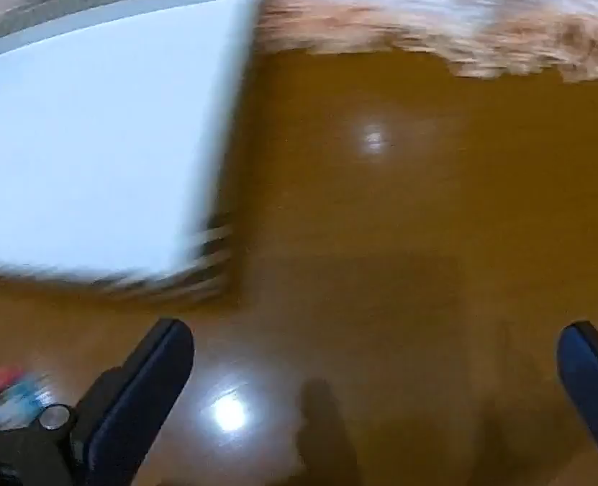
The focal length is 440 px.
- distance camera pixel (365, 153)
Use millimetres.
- 217 mm
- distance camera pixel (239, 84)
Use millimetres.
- 227 mm
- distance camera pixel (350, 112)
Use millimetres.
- 231 mm
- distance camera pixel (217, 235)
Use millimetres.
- 197 mm
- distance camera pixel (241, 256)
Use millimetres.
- 204 mm
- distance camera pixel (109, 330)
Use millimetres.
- 200 mm
